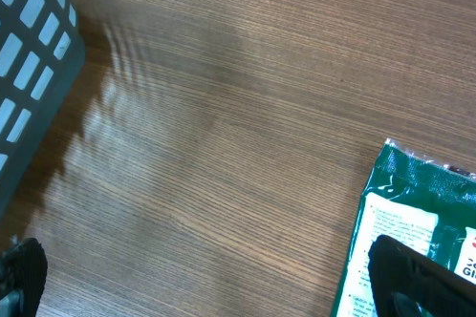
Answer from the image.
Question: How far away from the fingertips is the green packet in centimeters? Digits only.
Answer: 22.1

